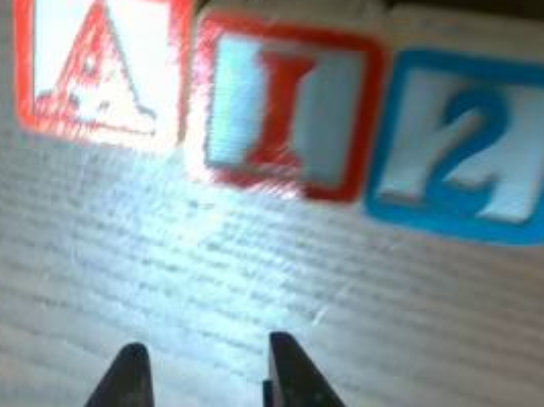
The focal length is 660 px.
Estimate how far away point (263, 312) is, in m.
0.155
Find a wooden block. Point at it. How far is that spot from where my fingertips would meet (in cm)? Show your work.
Where the fingertips would meet: pixel (189, 396), depth ≈ 9.5 cm
Wooden block: pixel (286, 43), depth ≈ 9.9 cm
Ahead = object depth − fingertip depth = 9.9 − 9.5 = 0.4 cm
Right of the fingertips ≈ 1.4 cm
Down from the fingertips ≈ -5.1 cm
Straight-line distance = √(ahead² + right² + down²) = √(0.4² + 1.4² + (-5.1)²) = 5.3 cm
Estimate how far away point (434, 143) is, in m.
0.099
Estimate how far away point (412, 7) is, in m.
0.119
